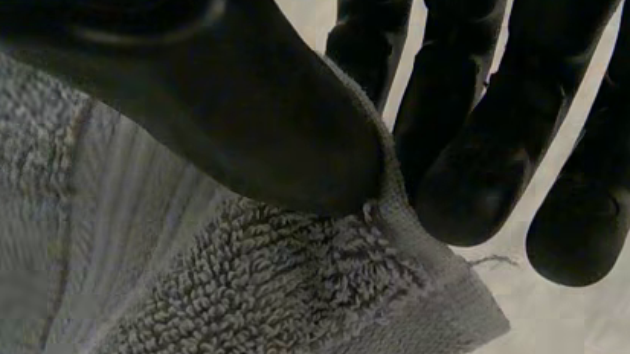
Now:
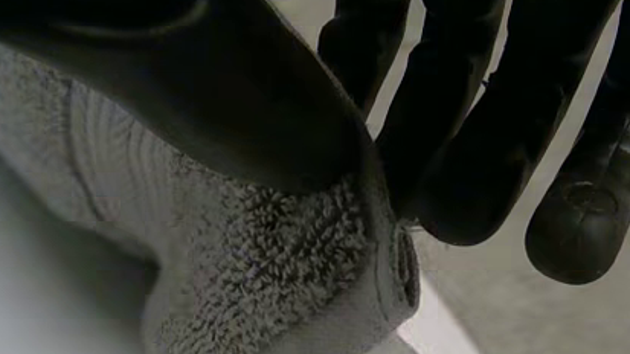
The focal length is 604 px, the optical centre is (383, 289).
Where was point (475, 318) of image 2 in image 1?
out of view
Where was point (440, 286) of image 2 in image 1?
out of view
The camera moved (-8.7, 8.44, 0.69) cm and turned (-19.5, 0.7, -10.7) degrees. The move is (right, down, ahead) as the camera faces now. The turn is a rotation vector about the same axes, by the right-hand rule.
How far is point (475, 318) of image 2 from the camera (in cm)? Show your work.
Same point in image 1: out of view, so can't triangulate
Depth by eye ≈ 77.2 cm
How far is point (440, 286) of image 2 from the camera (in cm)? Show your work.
Same point in image 1: out of view, so can't triangulate
Depth by eye ≈ 77.9 cm
